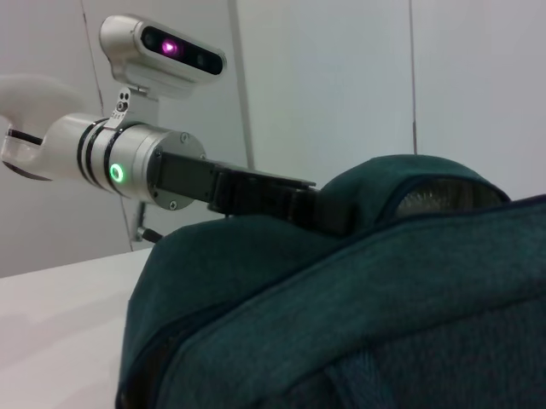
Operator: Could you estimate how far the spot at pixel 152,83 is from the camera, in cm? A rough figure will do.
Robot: 40cm.
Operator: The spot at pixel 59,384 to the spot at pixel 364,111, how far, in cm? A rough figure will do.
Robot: 57cm.
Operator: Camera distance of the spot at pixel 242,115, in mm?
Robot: 1512mm.
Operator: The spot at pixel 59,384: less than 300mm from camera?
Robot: Nope.
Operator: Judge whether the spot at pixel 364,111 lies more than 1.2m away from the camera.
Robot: Nope.
